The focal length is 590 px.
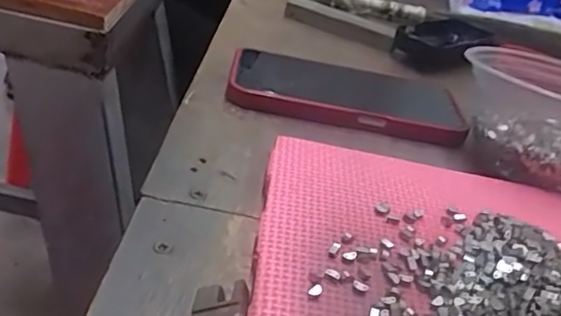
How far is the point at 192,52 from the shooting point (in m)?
1.045

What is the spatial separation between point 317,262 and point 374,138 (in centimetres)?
17.0

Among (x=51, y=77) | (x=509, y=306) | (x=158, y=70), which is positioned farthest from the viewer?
(x=158, y=70)

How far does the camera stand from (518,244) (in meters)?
0.277

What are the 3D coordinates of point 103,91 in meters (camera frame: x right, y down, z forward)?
(-0.186, -0.070, 0.624)

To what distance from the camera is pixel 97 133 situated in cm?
64.0

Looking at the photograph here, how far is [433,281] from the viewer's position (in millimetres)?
254

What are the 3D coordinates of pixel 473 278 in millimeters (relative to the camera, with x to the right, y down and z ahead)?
(85, 53, 260)

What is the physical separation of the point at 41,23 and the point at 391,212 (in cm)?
44.6

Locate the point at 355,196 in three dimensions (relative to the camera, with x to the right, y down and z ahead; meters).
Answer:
(0.038, 0.019, 0.303)

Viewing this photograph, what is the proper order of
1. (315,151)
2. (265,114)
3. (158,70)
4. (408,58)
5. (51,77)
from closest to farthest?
1. (315,151)
2. (265,114)
3. (408,58)
4. (51,77)
5. (158,70)

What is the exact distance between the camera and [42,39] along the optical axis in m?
0.598

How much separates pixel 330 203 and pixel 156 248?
8.7cm

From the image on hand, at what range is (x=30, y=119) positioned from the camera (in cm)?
64.9

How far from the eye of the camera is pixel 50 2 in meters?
0.588

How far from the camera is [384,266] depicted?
257mm

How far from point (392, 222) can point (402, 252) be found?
0.081 ft

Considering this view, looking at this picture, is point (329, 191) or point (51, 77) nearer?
point (329, 191)

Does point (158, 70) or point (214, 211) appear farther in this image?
point (158, 70)

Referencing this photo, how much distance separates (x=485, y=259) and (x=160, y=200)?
0.512 feet

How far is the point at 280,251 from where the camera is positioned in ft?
0.843

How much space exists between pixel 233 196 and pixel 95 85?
1.197 feet

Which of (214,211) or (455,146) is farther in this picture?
(455,146)
